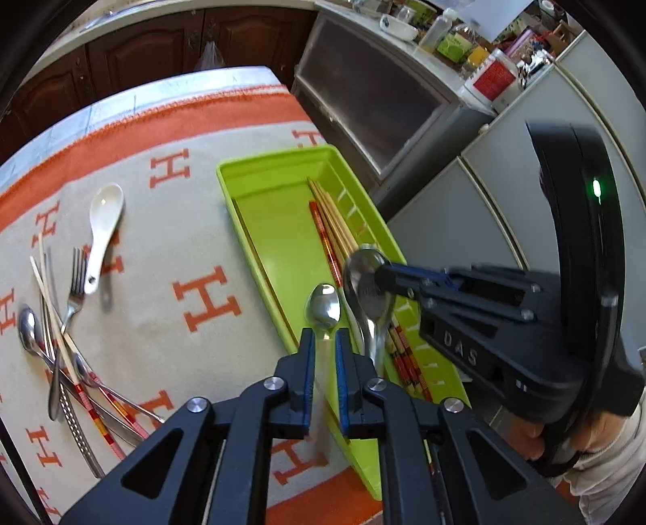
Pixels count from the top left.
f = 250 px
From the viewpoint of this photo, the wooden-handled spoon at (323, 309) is 190 mm away.
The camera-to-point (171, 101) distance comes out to 242 mm.
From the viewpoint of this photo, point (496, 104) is 390 mm away.
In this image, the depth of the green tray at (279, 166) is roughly 215 mm.
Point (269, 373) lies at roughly 183 mm from the camera.
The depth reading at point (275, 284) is 208 mm.
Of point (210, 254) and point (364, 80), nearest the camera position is point (210, 254).
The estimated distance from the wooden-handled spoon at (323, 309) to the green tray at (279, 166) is 137 mm.
